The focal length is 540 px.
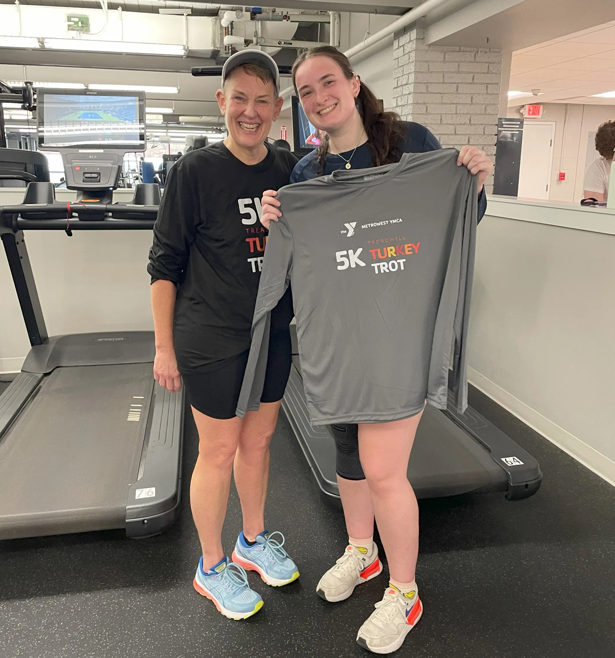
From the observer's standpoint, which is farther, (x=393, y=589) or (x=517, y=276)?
(x=517, y=276)

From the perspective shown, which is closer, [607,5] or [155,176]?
[607,5]

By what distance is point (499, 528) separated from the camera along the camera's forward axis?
7.24 ft

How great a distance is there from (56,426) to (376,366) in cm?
190

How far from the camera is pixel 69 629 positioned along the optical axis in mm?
1681

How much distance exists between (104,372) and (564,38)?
6526 mm

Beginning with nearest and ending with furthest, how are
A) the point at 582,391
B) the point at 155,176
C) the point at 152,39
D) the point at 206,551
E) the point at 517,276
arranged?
the point at 206,551
the point at 582,391
the point at 517,276
the point at 155,176
the point at 152,39

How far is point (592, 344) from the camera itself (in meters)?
2.64

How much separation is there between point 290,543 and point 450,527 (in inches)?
26.2

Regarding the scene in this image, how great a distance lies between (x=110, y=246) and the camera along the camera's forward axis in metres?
3.87

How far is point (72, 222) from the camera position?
3123 mm

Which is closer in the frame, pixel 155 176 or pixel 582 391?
pixel 582 391

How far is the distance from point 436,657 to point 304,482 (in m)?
1.08

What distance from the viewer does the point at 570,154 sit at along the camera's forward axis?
11578 mm

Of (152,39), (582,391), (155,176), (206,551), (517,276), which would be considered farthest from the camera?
(152,39)

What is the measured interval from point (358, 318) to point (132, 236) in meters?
2.89

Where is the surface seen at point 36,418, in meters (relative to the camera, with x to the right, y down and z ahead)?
(-1.38, 0.46, 2.74)

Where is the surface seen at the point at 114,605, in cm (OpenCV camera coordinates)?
(-64, 91, 178)

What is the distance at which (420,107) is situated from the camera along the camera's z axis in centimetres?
494

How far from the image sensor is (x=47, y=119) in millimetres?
3189

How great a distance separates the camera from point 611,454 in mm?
2559

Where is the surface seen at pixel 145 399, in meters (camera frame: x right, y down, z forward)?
(-0.91, 0.40, 3.03)

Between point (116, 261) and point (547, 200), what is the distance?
9.44ft
